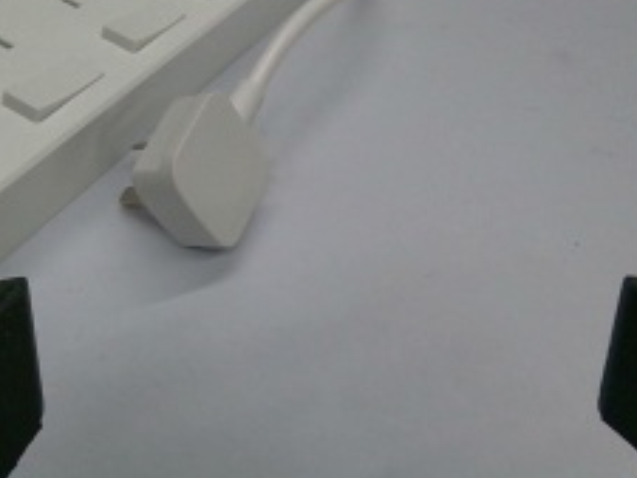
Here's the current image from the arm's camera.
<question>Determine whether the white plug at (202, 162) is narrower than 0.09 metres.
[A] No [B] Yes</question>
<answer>[B]</answer>
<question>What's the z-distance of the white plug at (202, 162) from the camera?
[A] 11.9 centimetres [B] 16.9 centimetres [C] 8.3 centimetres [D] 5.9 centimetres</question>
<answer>[B]</answer>
